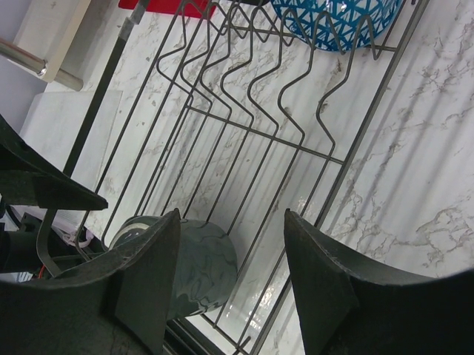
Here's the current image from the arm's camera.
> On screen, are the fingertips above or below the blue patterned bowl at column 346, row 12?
below
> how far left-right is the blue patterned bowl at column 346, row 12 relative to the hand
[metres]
0.107 to the right
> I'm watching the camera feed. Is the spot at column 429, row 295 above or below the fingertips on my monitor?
below
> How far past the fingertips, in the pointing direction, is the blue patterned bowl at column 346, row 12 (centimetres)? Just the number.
21.1
